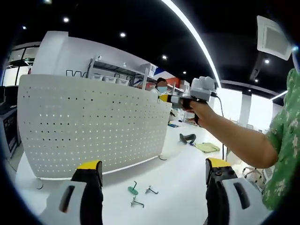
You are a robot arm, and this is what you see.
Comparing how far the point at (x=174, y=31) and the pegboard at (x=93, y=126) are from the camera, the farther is the point at (x=174, y=31).
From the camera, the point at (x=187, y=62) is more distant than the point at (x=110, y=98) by 3.116 m.
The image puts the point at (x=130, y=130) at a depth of 0.399 m.
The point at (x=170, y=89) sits 4.073 m from the camera.
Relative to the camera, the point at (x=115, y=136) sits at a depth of 0.353 m.
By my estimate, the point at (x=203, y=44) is 1.559 m from the camera.
